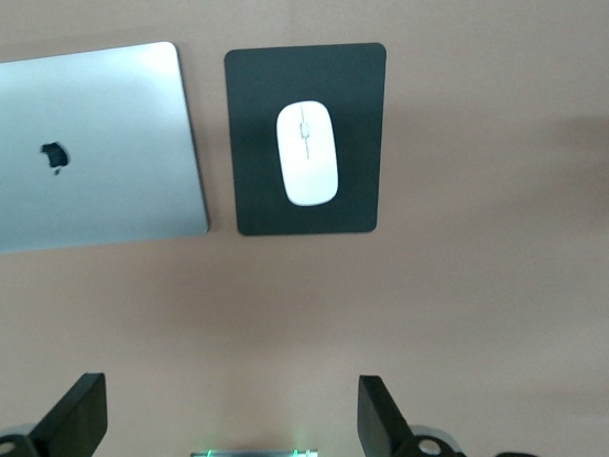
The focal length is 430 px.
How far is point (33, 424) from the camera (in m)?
0.659
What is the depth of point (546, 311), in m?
0.536
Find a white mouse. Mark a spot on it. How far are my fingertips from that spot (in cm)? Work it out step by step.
Where the fingertips would meet: at (233, 385), depth ≈ 16.4 cm
White mouse: at (304, 126), depth ≈ 44.6 cm
Forward = object depth - fingertip depth = 44.6 - 16.4 = 28.2 cm
Right of the fingertips ≈ 5.7 cm
Down from the fingertips ≈ -16.4 cm
Total distance = √(forward² + right² + down²) = √(28.2² + 5.7² + (-16.4)²) = 33.1 cm
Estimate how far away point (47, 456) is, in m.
0.112
